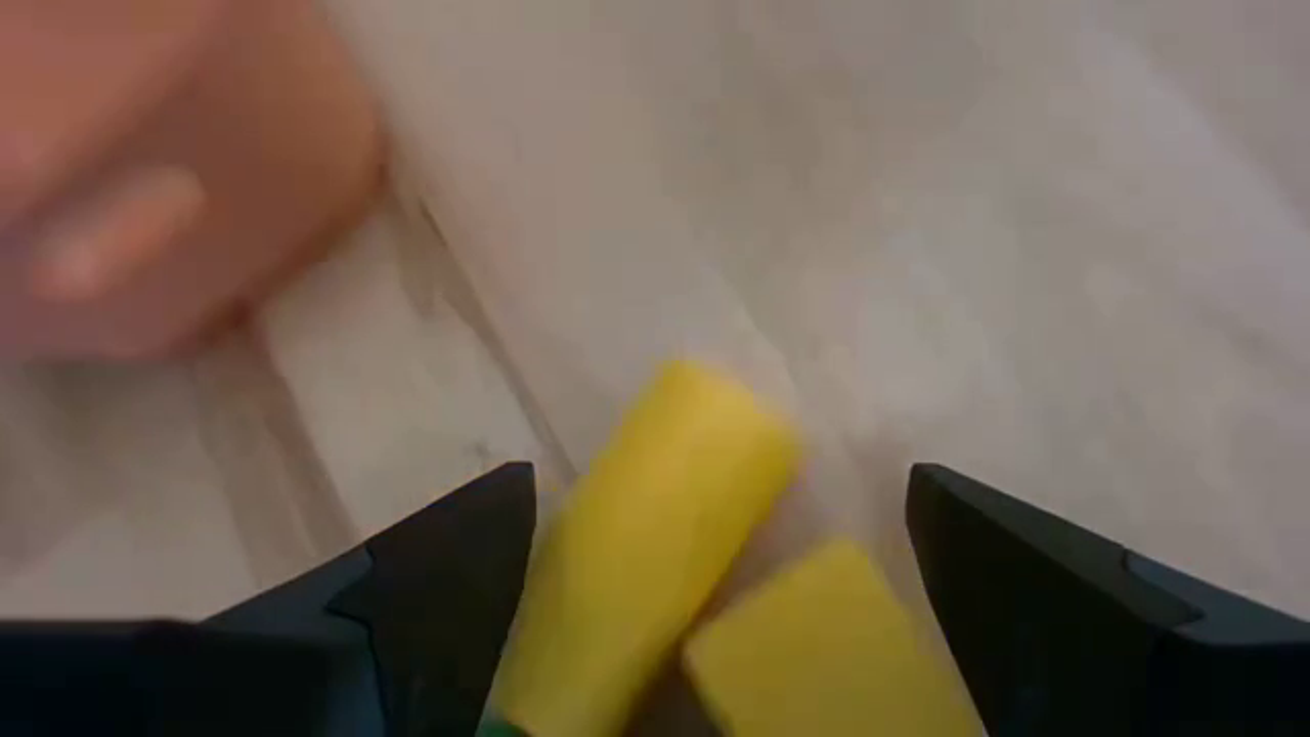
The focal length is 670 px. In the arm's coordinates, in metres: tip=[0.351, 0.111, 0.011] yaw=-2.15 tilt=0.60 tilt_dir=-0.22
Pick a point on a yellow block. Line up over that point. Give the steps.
Yellow block: pixel (692, 467)
Where the gripper would land: (725, 483)
Error right in the image: about -0.005 m
Error up in the image: about 0.002 m
Image right, in the arm's axes = (cos(yaw), sin(yaw)) = (cos(-2.15), sin(-2.15)) = (-0.547, -0.837)
Image up, in the arm's axes = (-sin(yaw), cos(yaw)) = (0.837, -0.547)
Move = error right * image right + error up * image up = -0.005 * (-0.547, -0.837) + 0.002 * (0.837, -0.547) = (0.004, 0.003) m
New position = tip + move = (0.351, 0.111) + (0.004, 0.003) = (0.355, 0.114) m
Length of the move = sqrt(0.004^2 + 0.003^2) = 0.005 m
Lined up before the move (within 0.02 m)? 0.005 < 0.02, so yes
